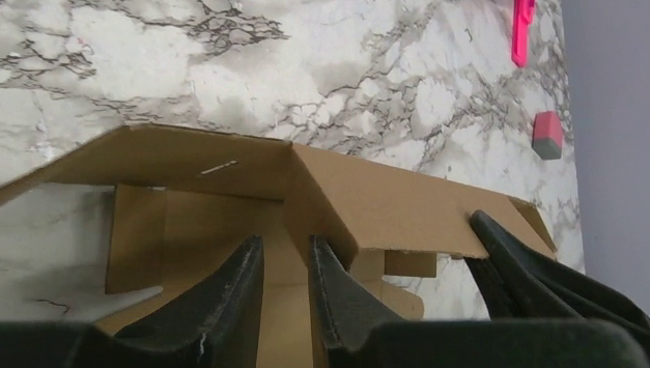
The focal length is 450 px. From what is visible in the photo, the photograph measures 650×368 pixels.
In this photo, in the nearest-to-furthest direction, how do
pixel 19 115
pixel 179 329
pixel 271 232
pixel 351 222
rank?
1. pixel 179 329
2. pixel 351 222
3. pixel 19 115
4. pixel 271 232

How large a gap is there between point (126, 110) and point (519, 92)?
472mm

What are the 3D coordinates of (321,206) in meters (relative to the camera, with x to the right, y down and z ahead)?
(-0.001, 0.008, 0.149)

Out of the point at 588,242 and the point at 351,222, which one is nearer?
the point at 351,222

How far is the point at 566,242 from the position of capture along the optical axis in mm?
636

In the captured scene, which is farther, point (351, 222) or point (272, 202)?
point (272, 202)

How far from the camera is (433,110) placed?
0.40 m

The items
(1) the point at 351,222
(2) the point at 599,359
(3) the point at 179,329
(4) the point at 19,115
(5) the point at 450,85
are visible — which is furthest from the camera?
(5) the point at 450,85

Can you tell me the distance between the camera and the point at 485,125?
0.47 metres

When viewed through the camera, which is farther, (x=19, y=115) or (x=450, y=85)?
(x=450, y=85)

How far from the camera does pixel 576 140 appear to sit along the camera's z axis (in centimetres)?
69.8

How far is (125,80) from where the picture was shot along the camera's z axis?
0.21 m

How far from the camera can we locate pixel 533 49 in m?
0.58

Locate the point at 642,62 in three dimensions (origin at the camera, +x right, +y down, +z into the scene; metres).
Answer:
(0.435, -0.166, 0.630)

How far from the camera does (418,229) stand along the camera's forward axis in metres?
0.17

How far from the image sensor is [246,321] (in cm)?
10.7

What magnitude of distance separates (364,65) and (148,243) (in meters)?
0.20

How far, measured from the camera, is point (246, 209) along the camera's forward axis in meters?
0.25

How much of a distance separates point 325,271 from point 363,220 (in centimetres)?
4.2

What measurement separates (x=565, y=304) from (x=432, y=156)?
9.24 inches

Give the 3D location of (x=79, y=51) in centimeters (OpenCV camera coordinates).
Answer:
(-10.8, -5.8, 19.2)

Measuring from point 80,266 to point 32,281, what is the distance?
1.8cm

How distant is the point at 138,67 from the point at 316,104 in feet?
0.39
